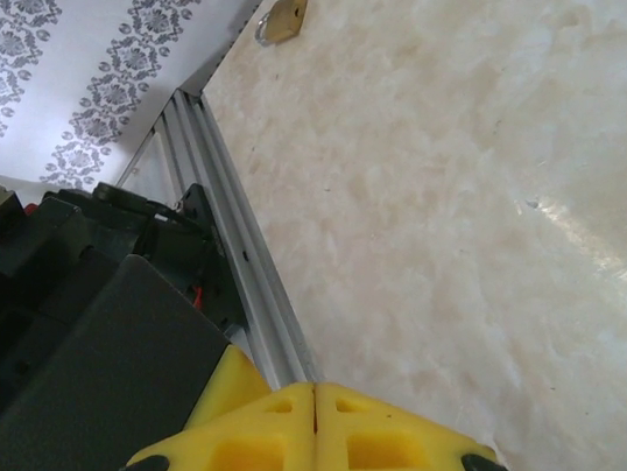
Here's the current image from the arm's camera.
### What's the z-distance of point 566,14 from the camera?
Roughly 10.3 inches from the viewpoint.

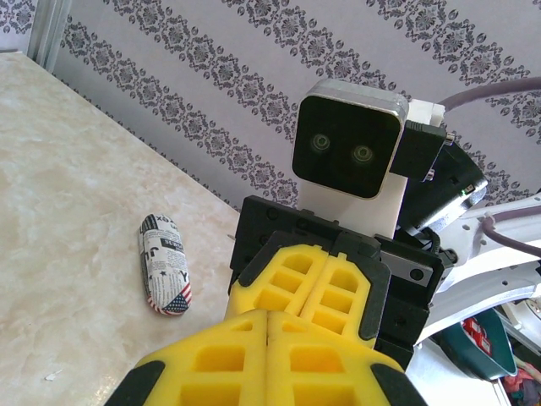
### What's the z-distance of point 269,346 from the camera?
Roughly 2.8 inches from the viewpoint.

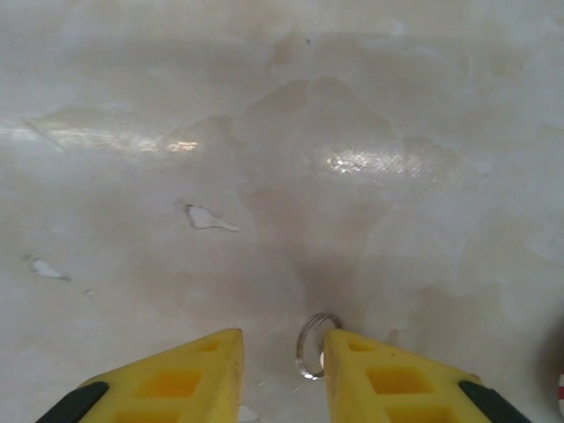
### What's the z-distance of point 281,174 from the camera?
Roughly 4.1 inches from the viewpoint.

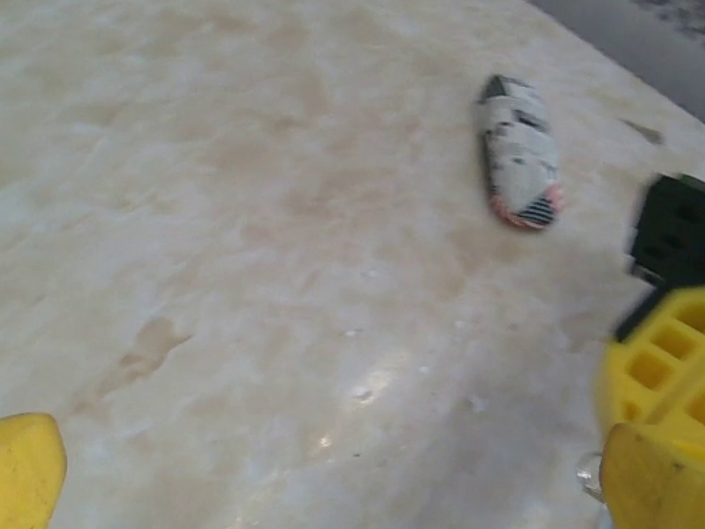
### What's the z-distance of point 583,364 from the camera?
Roughly 16.0 inches from the viewpoint.

